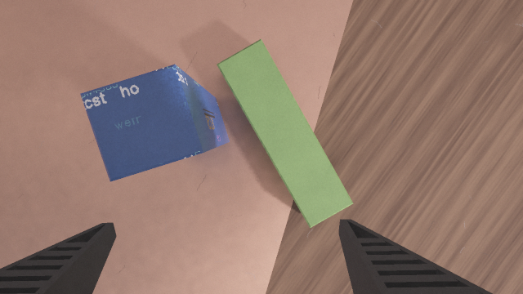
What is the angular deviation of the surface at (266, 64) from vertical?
90°.
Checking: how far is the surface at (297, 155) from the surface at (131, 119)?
9.3 centimetres.
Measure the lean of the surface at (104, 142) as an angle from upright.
89°.
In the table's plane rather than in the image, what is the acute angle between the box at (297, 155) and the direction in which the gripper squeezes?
61°.
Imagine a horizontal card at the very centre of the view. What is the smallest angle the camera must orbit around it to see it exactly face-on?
3°.
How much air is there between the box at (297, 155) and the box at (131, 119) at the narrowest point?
1.0 centimetres.
